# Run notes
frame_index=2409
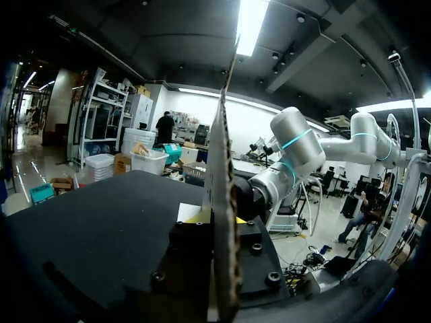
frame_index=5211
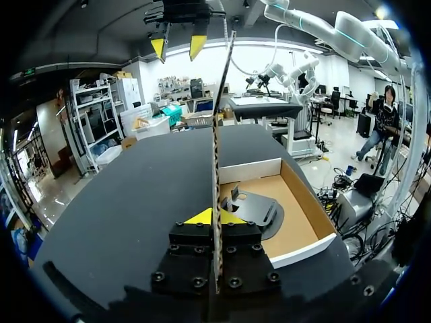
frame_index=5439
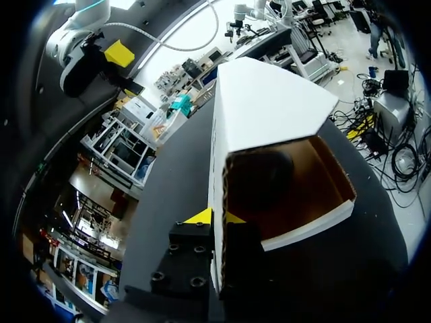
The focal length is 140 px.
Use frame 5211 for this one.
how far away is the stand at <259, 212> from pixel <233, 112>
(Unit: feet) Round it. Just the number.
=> 4
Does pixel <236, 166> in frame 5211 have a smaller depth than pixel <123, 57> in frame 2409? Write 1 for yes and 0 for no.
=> 1
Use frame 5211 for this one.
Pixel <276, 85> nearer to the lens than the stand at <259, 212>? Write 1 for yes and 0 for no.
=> 0
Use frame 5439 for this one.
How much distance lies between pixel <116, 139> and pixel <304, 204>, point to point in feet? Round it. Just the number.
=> 13
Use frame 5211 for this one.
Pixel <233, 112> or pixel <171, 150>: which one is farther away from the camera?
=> pixel <233, 112>
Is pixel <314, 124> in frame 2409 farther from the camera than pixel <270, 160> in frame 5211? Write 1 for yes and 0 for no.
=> 1
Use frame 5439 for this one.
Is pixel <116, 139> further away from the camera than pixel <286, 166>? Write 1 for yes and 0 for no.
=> 1
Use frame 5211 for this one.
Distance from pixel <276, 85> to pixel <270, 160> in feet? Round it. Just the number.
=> 16
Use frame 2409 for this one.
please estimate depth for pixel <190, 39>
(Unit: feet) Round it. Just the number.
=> 8
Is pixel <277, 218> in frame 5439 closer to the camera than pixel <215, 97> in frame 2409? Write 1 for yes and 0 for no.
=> 1
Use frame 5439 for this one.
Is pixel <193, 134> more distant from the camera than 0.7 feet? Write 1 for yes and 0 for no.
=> 1
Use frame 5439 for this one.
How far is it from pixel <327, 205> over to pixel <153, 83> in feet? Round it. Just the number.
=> 18
